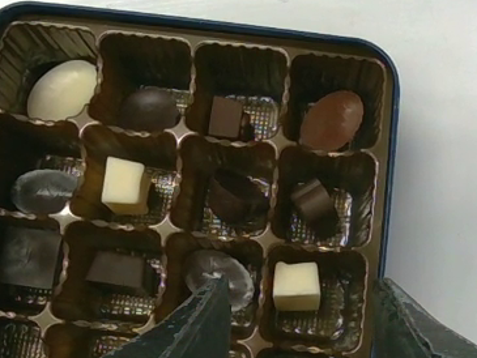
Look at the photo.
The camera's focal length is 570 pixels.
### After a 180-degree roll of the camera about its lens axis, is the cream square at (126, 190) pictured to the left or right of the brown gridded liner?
left

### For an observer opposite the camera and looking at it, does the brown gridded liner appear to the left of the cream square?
no

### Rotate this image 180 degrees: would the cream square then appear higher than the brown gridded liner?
no

